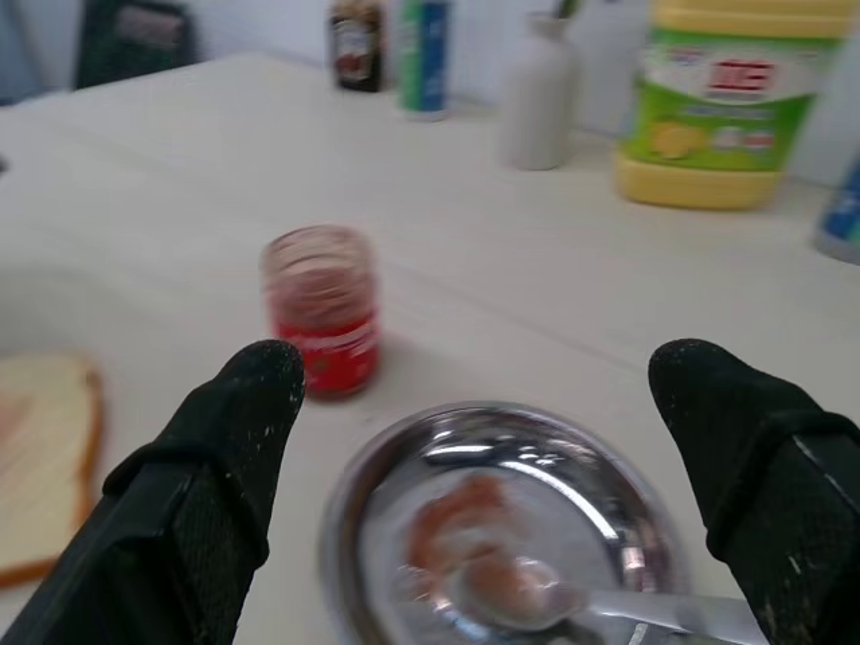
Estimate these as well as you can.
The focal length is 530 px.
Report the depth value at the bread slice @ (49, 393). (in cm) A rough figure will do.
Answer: I'd estimate 29 cm.
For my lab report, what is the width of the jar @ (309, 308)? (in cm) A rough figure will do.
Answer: Around 5 cm, I'd say.
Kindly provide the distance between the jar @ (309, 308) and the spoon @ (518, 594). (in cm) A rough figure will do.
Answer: It's about 16 cm.
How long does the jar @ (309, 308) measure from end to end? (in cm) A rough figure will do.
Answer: About 9 cm, I think.
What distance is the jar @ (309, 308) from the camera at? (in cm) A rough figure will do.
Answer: Estimated at 26 cm.
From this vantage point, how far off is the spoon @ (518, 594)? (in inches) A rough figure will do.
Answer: That's 8 in.
